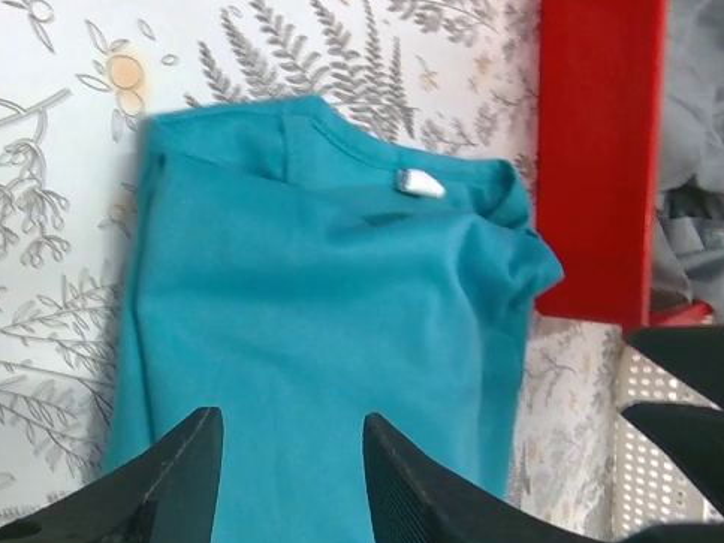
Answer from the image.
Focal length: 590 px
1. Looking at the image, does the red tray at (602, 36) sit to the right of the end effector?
yes
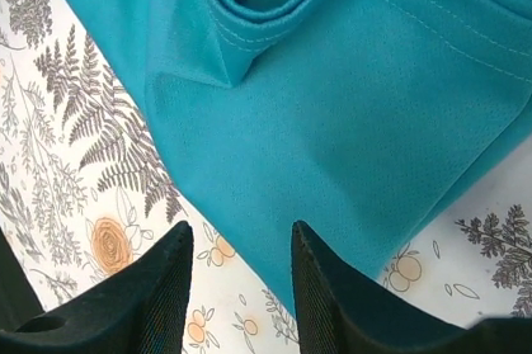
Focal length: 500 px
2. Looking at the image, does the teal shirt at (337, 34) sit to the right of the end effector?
yes
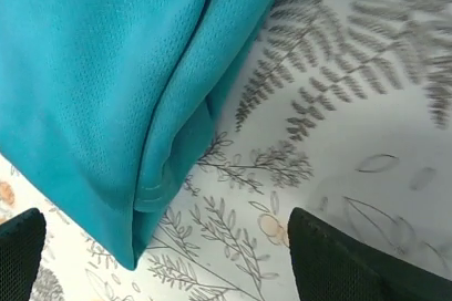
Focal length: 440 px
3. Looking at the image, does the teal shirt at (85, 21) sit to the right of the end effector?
no
